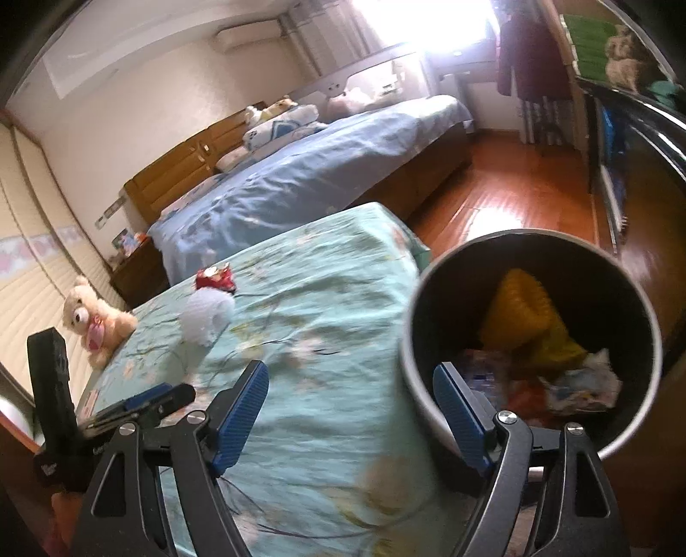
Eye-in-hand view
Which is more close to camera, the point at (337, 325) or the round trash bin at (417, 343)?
round trash bin at (417, 343)
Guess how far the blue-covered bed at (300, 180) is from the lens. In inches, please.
28.4
